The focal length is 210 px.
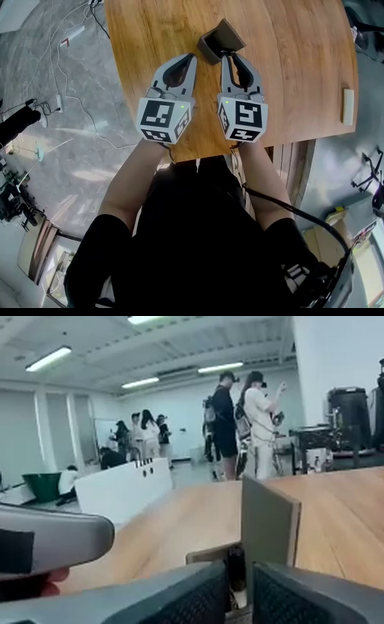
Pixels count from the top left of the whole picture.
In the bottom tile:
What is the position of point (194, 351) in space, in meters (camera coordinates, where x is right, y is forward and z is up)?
(-0.021, 4.273, 2.554)

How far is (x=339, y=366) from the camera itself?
2.416 metres

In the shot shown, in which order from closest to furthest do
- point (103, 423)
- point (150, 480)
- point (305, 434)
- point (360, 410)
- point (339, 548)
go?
point (339, 548) → point (305, 434) → point (360, 410) → point (150, 480) → point (103, 423)

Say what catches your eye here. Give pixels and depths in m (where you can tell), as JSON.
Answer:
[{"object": "pen holder", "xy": [270, 519], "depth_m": 0.135}, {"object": "thin dark pen", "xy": [236, 573]}]

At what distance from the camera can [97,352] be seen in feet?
12.468

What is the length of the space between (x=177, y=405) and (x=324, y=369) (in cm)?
307.2

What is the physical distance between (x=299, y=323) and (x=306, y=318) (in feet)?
0.461

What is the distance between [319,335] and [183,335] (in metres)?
2.358

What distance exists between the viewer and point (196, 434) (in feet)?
15.212

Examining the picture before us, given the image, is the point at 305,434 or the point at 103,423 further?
the point at 103,423

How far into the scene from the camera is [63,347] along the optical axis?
287.5 centimetres

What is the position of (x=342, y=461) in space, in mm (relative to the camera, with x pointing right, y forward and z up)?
(1825, 2197, 92)

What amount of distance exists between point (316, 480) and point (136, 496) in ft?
8.819

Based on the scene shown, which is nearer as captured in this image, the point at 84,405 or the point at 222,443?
the point at 222,443

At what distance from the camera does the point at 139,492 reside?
304.0 cm

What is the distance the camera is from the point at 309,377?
2.354m

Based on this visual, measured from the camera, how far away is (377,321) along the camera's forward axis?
84.95 inches

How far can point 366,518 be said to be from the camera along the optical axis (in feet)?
1.019
